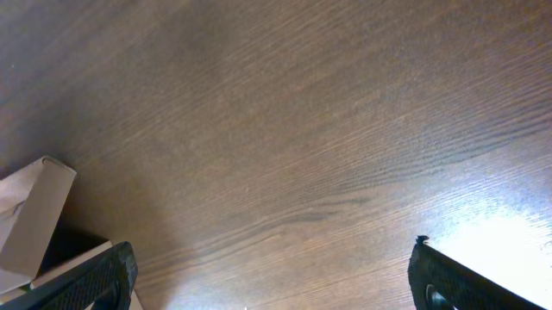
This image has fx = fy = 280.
> Please tell me the depth of the point at (x=268, y=97) as seen from the camera.
298 millimetres
> Please tell me the depth of the point at (x=49, y=220) as seen from the camera.
306 millimetres
> Please tell me the depth of the point at (x=238, y=46) as seen from the camera.
298 millimetres
> Please tell me the depth of the point at (x=282, y=25) as seen from the camera.
285 millimetres
